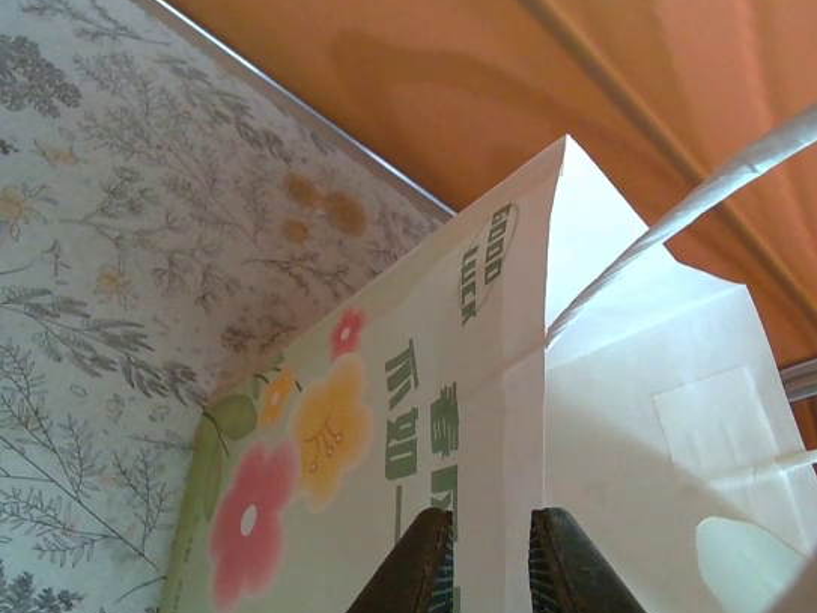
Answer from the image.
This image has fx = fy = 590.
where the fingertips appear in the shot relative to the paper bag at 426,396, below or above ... Below
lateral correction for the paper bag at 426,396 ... Left
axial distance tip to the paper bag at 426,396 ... 7.0 cm
